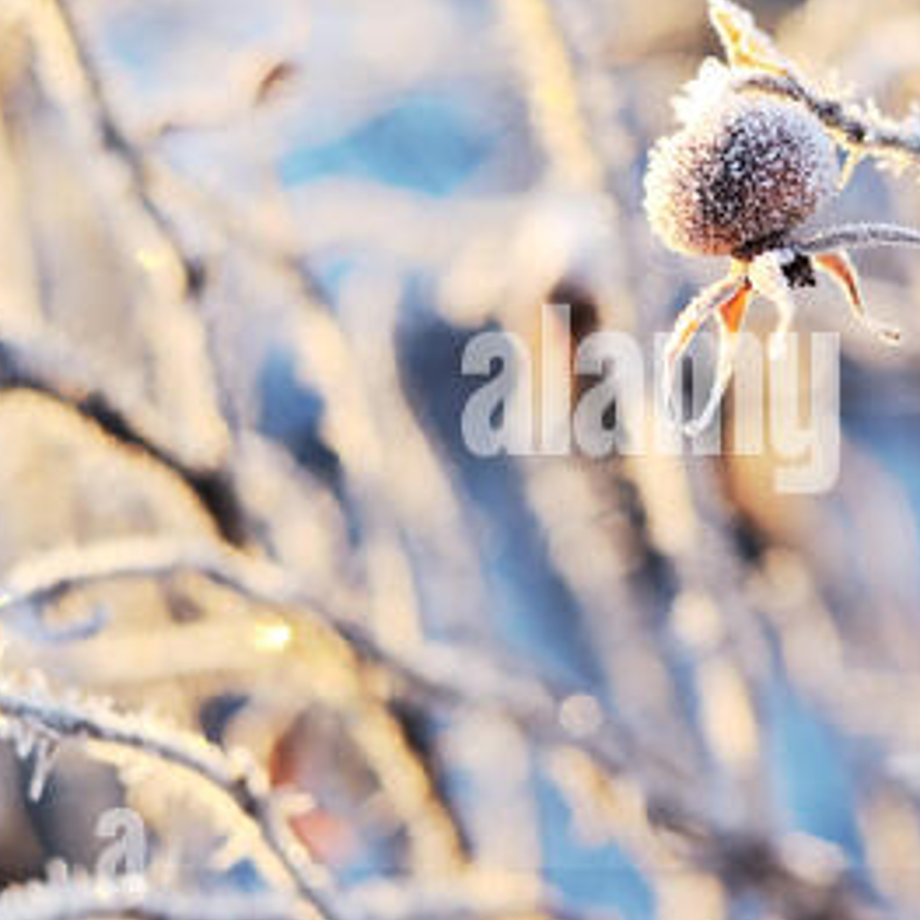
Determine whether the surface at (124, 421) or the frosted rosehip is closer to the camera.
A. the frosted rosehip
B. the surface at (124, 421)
A
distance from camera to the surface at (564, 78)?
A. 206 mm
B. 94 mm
A
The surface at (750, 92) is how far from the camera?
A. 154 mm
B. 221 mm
A
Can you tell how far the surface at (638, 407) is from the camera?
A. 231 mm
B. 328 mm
A
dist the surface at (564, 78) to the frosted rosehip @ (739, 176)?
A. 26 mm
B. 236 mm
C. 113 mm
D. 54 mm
D
